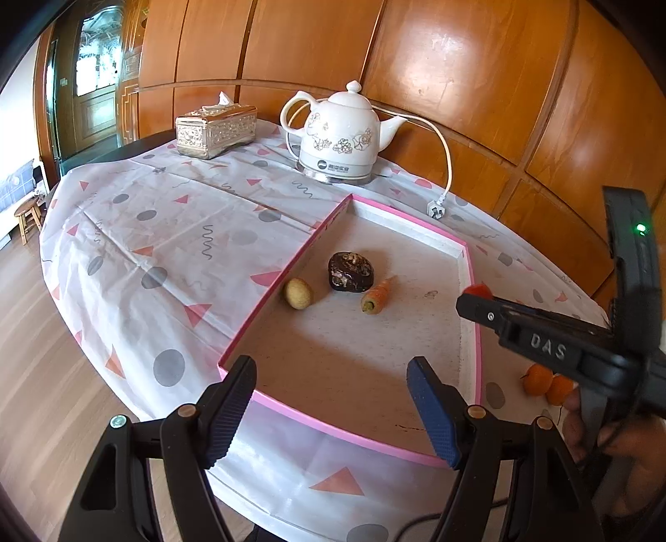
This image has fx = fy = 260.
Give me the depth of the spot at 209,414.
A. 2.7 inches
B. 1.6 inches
A
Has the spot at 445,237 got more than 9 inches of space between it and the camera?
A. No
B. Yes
B
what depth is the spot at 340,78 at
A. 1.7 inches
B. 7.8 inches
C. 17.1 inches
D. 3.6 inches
C
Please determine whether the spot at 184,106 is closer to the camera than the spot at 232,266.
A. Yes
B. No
B
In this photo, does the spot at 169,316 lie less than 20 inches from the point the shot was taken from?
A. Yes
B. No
A
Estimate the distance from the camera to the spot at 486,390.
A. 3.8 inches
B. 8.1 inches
B
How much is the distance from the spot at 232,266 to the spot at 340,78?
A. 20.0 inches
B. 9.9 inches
A
